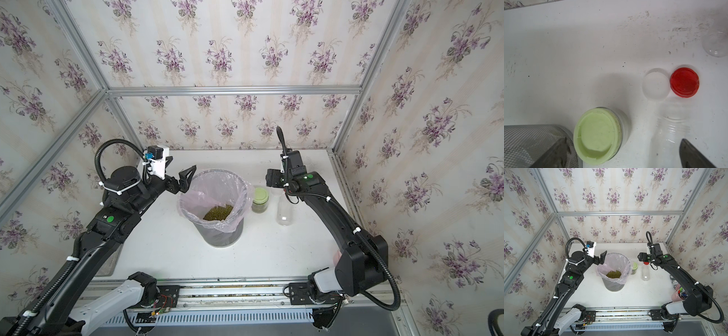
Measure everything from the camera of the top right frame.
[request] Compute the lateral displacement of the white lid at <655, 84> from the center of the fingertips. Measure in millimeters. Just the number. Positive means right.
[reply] 78
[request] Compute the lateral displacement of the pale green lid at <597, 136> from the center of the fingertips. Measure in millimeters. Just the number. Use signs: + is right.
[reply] -43
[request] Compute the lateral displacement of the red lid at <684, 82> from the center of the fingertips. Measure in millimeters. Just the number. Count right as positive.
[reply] 139
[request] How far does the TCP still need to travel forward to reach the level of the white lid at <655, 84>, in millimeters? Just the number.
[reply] 196
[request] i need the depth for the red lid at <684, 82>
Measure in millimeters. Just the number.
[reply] 281
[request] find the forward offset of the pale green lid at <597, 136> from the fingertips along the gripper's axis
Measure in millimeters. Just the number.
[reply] 80
